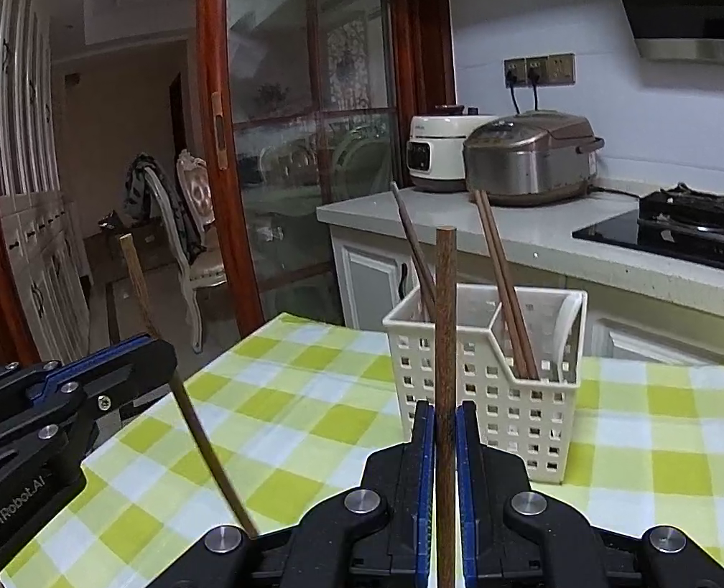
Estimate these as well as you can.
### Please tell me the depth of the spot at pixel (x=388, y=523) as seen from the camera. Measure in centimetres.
7.6 cm.

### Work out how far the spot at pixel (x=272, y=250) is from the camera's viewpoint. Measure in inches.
54.9 in.

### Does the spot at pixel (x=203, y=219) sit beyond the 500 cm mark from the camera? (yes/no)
No.

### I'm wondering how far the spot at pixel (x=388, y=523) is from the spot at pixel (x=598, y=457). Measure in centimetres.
35.5 cm.

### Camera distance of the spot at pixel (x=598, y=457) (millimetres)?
343 mm.

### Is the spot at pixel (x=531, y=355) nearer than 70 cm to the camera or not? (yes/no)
Yes.

